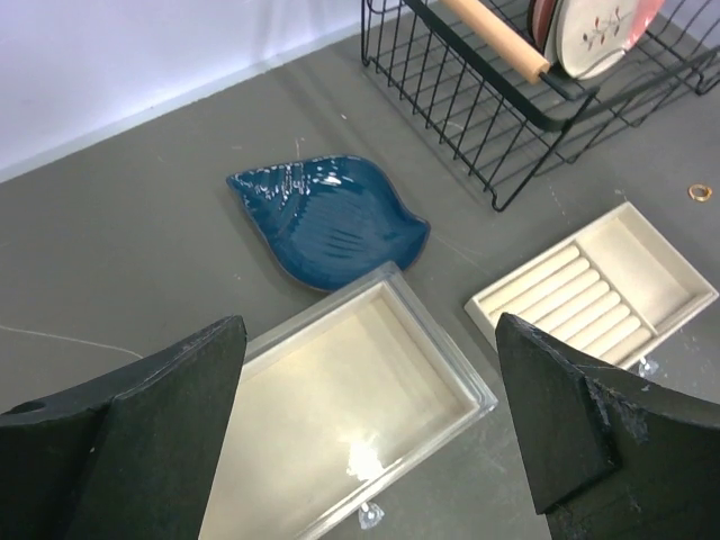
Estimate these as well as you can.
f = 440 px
Is it the case that the point at (234, 59) lies farther from the camera than the point at (143, 325)?
=> Yes
When you look at this photo, can you tell me which of the two, the point at (377, 126) or the point at (208, 402), is positioned farther away from the camera that took it?
=> The point at (377, 126)
What's the depth of the point at (221, 281) in this frame?
=> Approximately 44.5 cm
Has the point at (26, 336) got more than 19 cm of space between it and the camera?
=> Yes
Measure the point at (377, 126) to the point at (627, 46), straight line.
=> Approximately 38.7 cm
